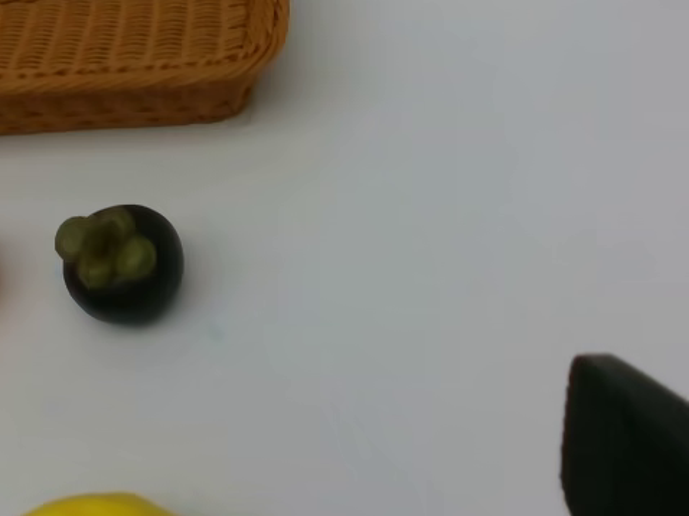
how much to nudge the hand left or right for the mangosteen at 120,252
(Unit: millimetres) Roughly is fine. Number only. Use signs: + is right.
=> -47
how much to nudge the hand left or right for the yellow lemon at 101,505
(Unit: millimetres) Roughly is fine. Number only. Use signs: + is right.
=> -47
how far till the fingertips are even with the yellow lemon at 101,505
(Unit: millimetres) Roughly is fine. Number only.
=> 171
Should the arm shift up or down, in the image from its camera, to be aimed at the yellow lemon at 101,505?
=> down
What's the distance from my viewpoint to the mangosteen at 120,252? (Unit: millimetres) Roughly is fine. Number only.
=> 424
